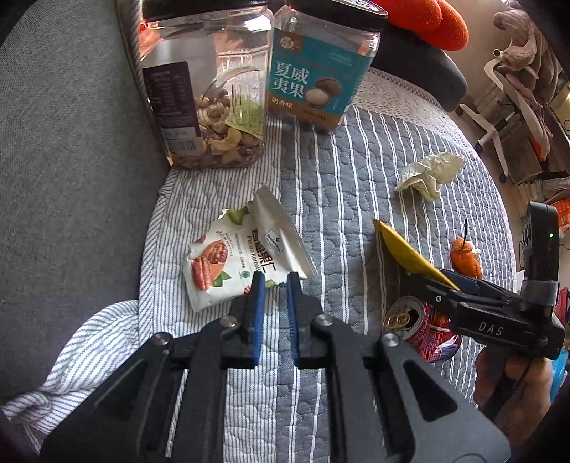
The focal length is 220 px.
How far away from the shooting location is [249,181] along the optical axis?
0.660 ft

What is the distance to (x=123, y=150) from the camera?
0.11 m

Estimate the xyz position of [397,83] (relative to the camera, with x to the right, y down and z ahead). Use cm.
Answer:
(23.8, -27.3, 31.3)

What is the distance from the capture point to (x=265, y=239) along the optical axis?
0.473 feet

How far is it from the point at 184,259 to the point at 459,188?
1.287 ft

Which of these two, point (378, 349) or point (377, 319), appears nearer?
point (378, 349)

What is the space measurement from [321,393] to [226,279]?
0.14 metres

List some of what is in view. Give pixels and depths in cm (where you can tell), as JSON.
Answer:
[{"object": "yellow wrapper", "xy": [403, 249], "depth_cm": 17.2}, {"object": "grey sofa cushion", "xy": [64, 178]}, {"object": "white pecan packet", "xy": [235, 264], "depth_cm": 14.4}, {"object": "can", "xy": [424, 328], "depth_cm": 13.4}]

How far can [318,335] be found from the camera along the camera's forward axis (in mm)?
70

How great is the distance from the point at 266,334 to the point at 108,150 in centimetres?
17.1

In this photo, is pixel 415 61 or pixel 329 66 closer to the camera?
pixel 329 66

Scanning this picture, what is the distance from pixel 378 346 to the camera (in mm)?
62

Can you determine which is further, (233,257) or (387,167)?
(387,167)

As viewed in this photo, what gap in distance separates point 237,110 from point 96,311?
198 millimetres

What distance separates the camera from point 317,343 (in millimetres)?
67

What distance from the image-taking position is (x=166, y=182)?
0.603 ft

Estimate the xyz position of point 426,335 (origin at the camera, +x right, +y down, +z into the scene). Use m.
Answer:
(0.127, 0.094, 0.134)

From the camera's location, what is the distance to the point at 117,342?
0.10 meters
